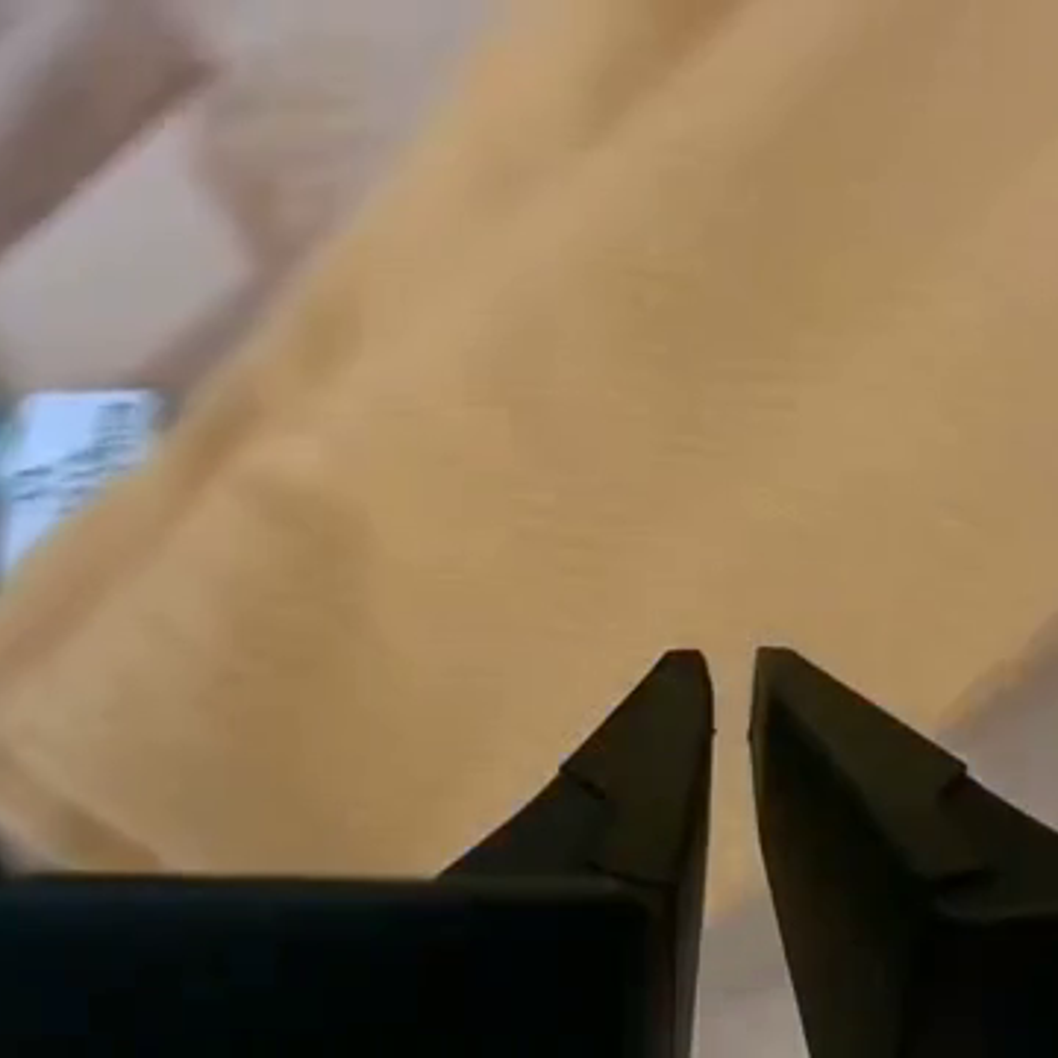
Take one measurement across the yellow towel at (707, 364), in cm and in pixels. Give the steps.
Actual size ≈ 17.4 cm
Edges: (460, 88), (994, 683)
Size in the image = √((994 − 460)² + (683 − 88)²) = 799 px
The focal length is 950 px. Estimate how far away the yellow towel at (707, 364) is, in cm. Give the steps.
Distance from the camera = focal length × actual size ÷ size in the image = 950 × 17.4 ÷ 799 = 20.7 cm
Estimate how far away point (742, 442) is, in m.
0.203
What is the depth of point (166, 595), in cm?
22.3
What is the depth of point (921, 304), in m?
0.196
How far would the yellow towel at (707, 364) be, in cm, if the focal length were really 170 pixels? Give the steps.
Distance from the camera = focal length × actual size ÷ size in the image = 170 × 17.4 ÷ 799 = 3.7 cm
